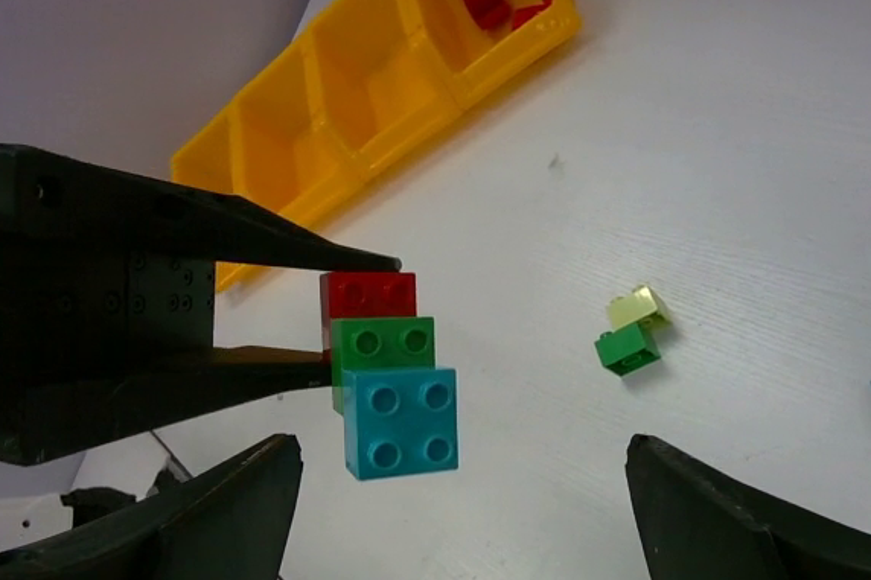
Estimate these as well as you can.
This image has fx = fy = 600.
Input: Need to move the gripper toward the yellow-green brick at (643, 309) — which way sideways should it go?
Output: right
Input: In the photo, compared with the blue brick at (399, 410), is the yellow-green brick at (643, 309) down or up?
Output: up
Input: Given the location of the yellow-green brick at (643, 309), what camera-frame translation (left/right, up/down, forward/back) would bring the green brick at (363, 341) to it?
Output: 149 millimeters right, 27 millimeters up and 196 millimeters forward
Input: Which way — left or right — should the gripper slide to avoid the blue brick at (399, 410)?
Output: right
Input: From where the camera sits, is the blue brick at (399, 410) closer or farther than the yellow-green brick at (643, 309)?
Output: closer
